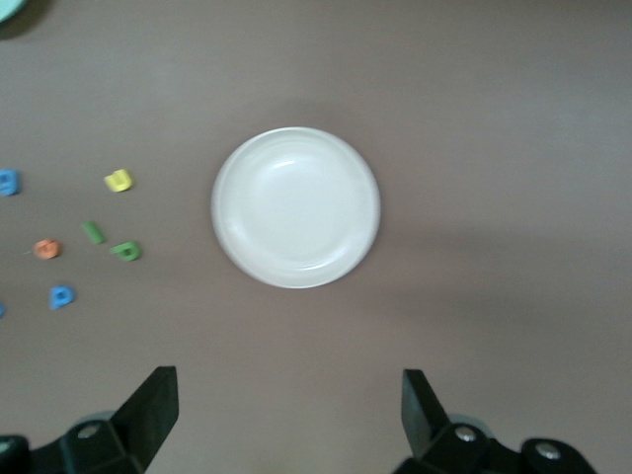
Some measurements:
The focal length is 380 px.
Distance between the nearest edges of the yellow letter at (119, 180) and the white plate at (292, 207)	0.110 metres
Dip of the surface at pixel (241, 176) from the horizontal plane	27 degrees
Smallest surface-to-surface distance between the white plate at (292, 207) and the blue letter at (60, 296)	0.234 metres
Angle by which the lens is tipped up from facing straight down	13 degrees
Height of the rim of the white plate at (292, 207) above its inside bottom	0.018 metres
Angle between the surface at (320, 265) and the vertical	69 degrees
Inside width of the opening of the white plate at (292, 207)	0.188 metres
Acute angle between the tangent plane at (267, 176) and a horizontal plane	3 degrees
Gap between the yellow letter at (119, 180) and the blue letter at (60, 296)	0.155 metres
